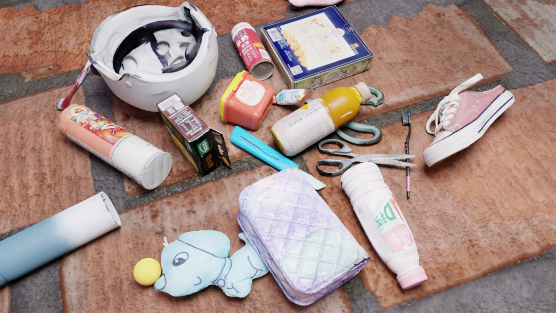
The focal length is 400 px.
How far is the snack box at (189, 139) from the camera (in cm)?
68.8
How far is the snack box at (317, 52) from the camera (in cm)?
84.9
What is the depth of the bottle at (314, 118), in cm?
71.6
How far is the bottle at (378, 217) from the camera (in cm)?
61.9
